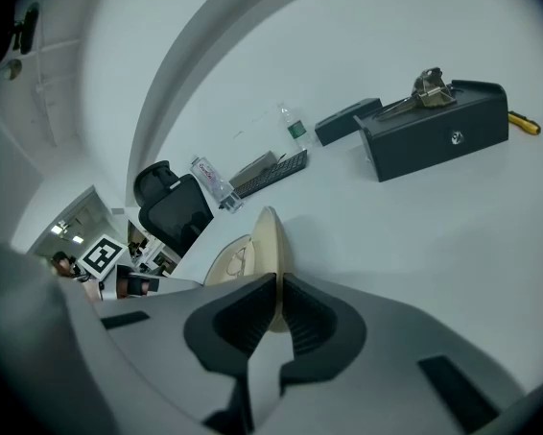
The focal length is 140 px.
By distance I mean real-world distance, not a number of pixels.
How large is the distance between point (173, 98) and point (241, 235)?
92.4 centimetres

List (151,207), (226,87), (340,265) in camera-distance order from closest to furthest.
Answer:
(340,265) → (226,87) → (151,207)

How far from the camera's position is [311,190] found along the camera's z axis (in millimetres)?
285

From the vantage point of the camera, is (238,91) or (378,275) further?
(238,91)

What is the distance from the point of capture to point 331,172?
0.947 ft

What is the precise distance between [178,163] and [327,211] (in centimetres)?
113.5

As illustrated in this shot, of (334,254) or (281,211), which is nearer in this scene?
(334,254)

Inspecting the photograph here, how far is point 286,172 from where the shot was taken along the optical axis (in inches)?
16.88

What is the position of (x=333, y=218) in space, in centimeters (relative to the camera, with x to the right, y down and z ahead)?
(8.7, 0.2, 19.3)

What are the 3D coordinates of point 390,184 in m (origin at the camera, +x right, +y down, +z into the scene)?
(0.164, -0.042, 0.159)

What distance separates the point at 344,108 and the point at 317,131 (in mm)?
193

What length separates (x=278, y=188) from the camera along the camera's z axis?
406mm

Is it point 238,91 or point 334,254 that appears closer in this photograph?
point 334,254

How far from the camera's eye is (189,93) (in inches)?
22.09

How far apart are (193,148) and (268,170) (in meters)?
0.60

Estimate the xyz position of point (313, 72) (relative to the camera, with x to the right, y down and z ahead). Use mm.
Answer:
(151, -549, 380)

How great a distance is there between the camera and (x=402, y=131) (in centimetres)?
11.5

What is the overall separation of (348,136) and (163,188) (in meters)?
0.87

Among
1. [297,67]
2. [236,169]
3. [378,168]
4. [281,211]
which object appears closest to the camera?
[378,168]

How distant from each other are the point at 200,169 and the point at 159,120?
31.63 inches

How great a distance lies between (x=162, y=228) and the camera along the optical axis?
62.7cm

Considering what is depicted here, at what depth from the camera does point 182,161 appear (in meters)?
0.92

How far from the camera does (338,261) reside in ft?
0.47
